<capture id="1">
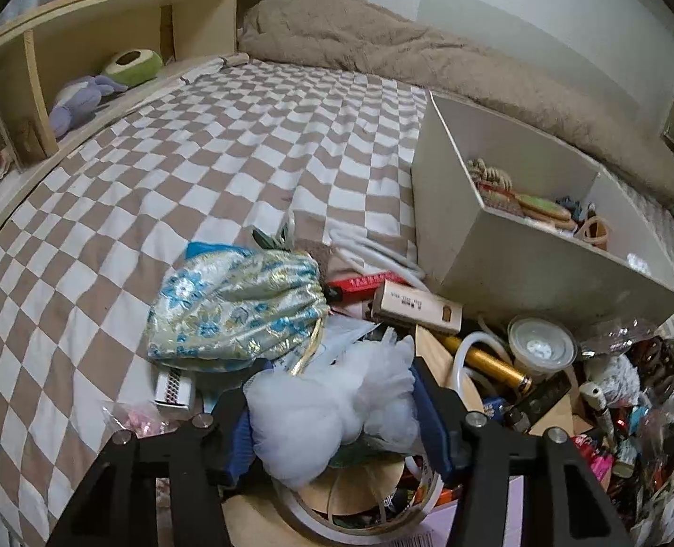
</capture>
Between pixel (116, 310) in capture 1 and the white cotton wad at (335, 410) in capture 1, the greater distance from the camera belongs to pixel (116, 310) in capture 1.
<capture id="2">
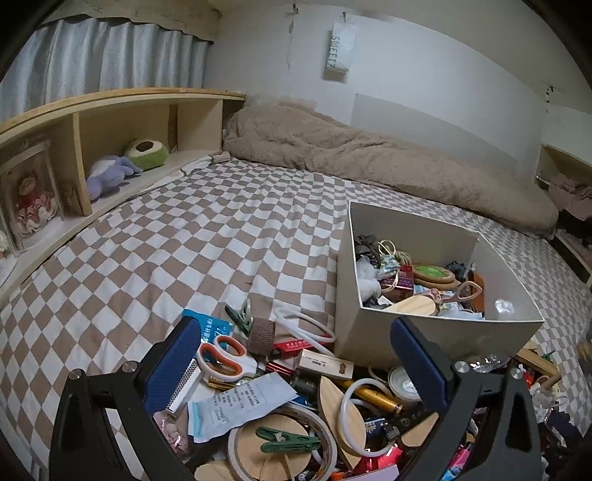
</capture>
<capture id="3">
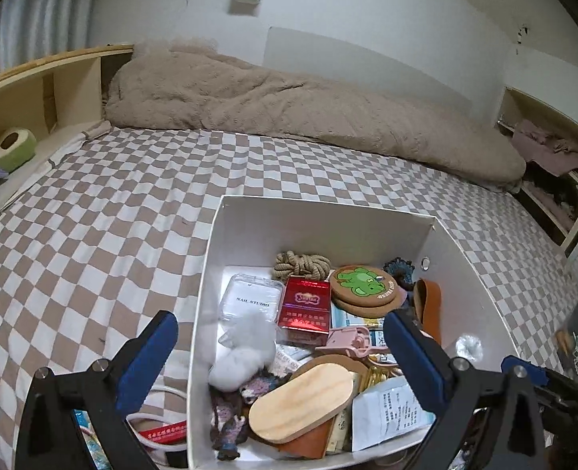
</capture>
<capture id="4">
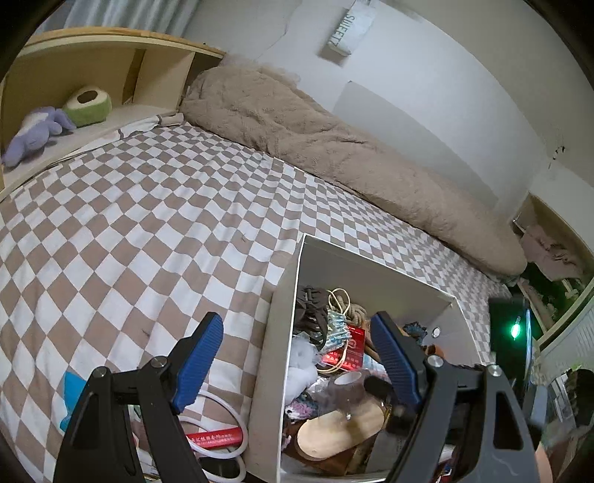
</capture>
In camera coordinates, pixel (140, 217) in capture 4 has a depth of 30.5 cm.
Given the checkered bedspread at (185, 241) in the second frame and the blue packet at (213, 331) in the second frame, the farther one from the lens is the checkered bedspread.
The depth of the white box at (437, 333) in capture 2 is 17.9 cm.
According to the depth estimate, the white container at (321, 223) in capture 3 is 30.4 cm from the camera.
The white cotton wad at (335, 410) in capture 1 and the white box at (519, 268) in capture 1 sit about 14.0 cm from each other.
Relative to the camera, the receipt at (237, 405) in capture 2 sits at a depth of 15.3 cm.
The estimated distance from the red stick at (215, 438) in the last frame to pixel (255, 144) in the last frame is 77.5 cm.
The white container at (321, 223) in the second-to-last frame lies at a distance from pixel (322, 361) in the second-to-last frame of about 16.4 cm.
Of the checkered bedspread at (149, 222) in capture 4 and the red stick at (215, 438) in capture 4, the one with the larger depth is the checkered bedspread.
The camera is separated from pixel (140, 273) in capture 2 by 29.4 cm.
